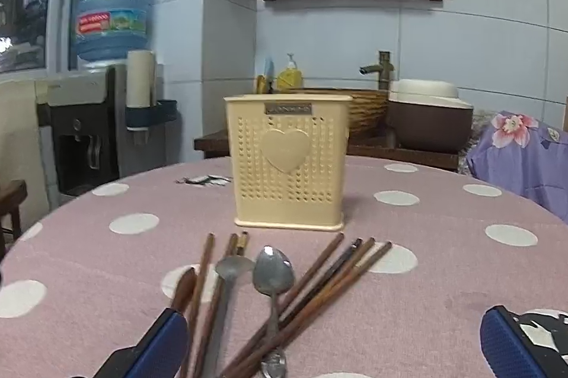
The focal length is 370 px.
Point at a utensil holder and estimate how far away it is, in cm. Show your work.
Position in the image: (288, 140)
Opposite edges: (284, 227), (288, 93)
Apparent span = sqrt((288 - 284)^2 + (227 - 93)^2) = 134 px
Physical span: about 15.7 cm
Depth = focal length * physical span / apparent span = 370 * 15.7 / 134 = 43.4 cm
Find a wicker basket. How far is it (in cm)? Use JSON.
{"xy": [370, 103], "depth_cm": 102.4}
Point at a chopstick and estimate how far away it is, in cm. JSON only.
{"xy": [354, 269], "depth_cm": 34.5}
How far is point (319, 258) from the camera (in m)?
0.360
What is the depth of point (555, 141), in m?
0.846
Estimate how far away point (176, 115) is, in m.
1.082
